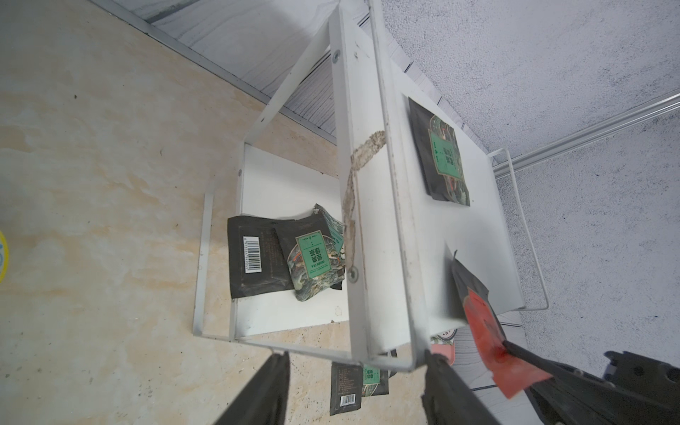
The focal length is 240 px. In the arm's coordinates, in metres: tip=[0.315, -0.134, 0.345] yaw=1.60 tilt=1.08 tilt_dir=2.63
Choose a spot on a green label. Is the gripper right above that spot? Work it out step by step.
Green label: at (310, 242)
Spot straight below the gripper: (177, 340)
Error right in the image ~ 0.082 m
Error up in the image ~ 0.103 m
Image right, in the arm's axes = (cos(yaw), sin(yaw)) = (cos(1.60), sin(1.60)) = (-0.029, 1.000)
Image up, in the arm's axes = (-sin(yaw), cos(yaw)) = (-1.000, -0.029)
Move = error right * image right + error up * image up = 0.082 * (-0.029, 1.000) + 0.103 * (-1.000, -0.029) = (-0.105, 0.079) m
Goal = tip + move = (0.315, -0.134) + (-0.105, 0.079) = (0.210, -0.055) m
Length of the move = sqrt((-0.105)**2 + 0.079**2) = 0.131 m
Lined up (within 0.02 m)? 0.131 >= 0.02, so no
